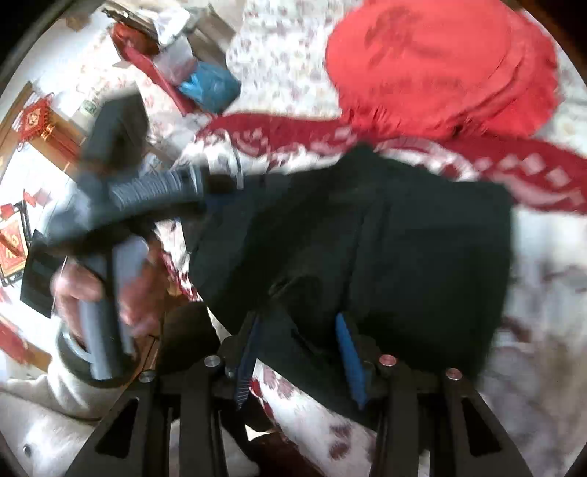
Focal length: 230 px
1. depth of the spot at (325, 126)
(a) 569mm
(b) 366mm
(b)
2. Looking at this photo, what's the depth of the spot at (379, 175)?
(a) 184mm
(b) 330mm
(a)
3. I need the actual distance from the spot at (461, 253) to the spot at (379, 175), not the on-screen one.
(a) 102mm
(b) 202mm
(a)
4. Please report the distance between the lens and the spot at (123, 198).
(a) 177mm
(b) 85mm
(c) 40mm
(d) 19mm
(b)
5. The spot at (419, 233) and the spot at (461, 253): which of them is farther from the lens?
(a) the spot at (419, 233)
(b) the spot at (461, 253)
(a)
